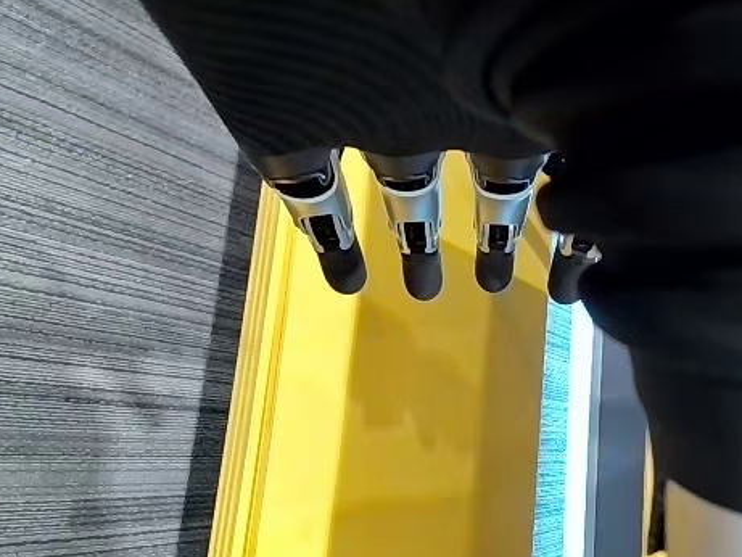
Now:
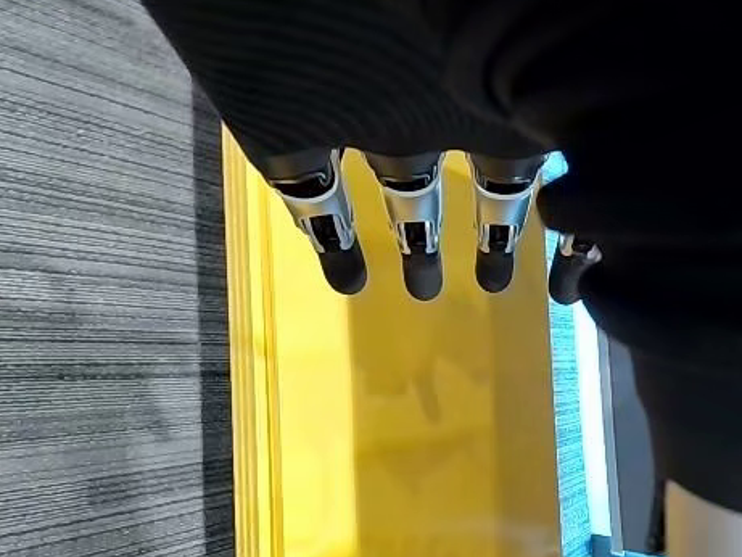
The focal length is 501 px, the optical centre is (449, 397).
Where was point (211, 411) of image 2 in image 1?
[203, 446]
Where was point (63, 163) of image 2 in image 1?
[108, 202]
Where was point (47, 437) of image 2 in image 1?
[42, 454]
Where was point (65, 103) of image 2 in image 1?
[120, 150]
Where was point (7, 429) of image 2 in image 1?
[6, 442]
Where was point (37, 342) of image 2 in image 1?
[51, 363]
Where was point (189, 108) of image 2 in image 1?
[233, 165]
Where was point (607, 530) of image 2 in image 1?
out of view
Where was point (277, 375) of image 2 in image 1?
[272, 428]
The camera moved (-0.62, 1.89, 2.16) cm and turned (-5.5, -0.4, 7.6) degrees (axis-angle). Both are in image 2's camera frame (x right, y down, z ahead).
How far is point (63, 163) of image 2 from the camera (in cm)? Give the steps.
Match in image 1: (108, 202)
Lens distortion: small
Corrected for the turn = (108, 202) rotated by (5.5, 0.4, -7.6) degrees = (73, 195)
Disparity in y = 195 - 163 = 32 px
Pixels from centre = 195 - 397 = -202 px
Depth = (focal length * move down - pixels from centre * move ahead) / disparity = (501 * 1.89 - (-202) * 2.16) / 32 = (946.89 - (-436.32)) / 32 = 1383.21 / 32 = 43.2 cm
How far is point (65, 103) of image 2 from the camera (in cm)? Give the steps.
Match in image 1: (120, 150)
Lens distortion: small
Corrected for the turn = (120, 150) rotated by (5.5, 0.4, -7.6) degrees = (74, 137)
Disparity in y = 137 - 103 = 34 px
Pixels from centre = 137 - 397 = -260 px
Depth = (focal length * move down - pixels from centre * move ahead) / disparity = (501 * 1.89 - (-260) * 2.16) / 34 = (946.89 - (-561.6)) / 34 = 1508.49 / 34 = 44.4 cm
